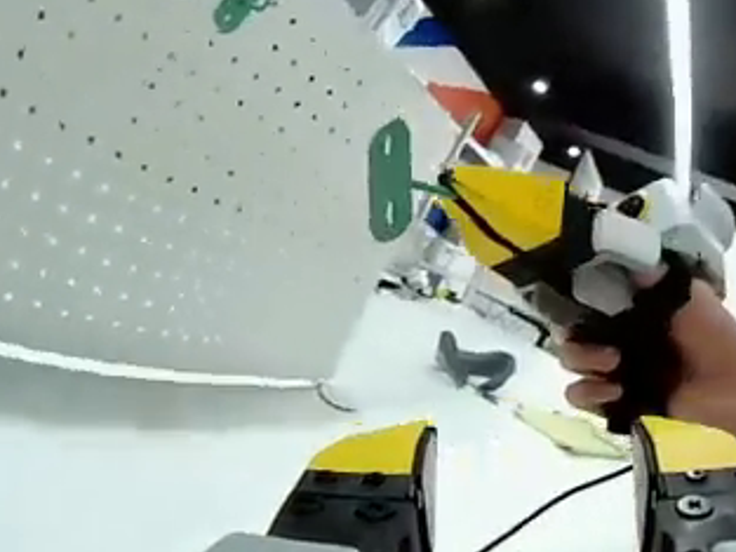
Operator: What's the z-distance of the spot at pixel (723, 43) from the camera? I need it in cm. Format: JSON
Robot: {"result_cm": 231.8}
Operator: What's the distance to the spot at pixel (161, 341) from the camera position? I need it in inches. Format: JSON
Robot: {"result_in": 16.9}
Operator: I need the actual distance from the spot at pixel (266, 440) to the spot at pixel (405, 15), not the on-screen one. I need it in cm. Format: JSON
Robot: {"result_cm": 306.4}
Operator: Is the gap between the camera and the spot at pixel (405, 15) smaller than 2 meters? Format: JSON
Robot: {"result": false}
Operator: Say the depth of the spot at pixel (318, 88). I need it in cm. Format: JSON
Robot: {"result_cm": 42.1}
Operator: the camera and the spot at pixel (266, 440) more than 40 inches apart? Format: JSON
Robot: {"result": false}
